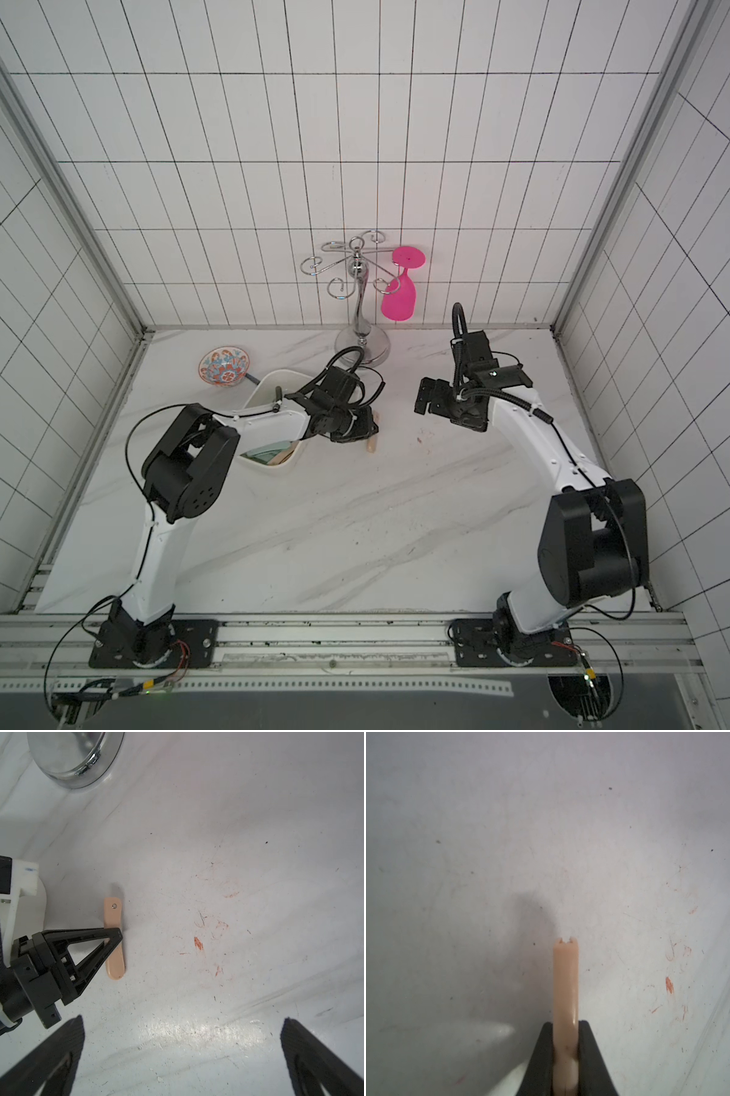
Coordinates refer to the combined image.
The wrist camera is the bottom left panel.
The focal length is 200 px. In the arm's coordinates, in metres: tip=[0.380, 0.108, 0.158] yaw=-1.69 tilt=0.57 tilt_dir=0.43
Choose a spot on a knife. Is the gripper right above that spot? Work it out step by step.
Knife: at (116, 964)
Spot straight below the gripper: (223, 964)
Offset right in the image ≈ -0.137 m
Offset up in the image ≈ -0.009 m
Image right, in the arm's axes = (cos(yaw), sin(yaw)) = (cos(-1.69), sin(-1.69)) = (-0.119, -0.993)
Image up, in the arm's axes = (-sin(yaw), cos(yaw)) = (0.993, -0.119)
Move = offset right * image right + offset up * image up = -0.137 * (-0.119, -0.993) + (-0.009) * (0.993, -0.119) = (0.007, 0.137) m
Goal = tip + move = (0.380, 0.108) + (0.007, 0.137) = (0.387, 0.245) m
Distance to move = sqrt(0.007^2 + 0.137^2) = 0.137 m
Lined up (within 0.02 m)? 0.137 >= 0.02, so no
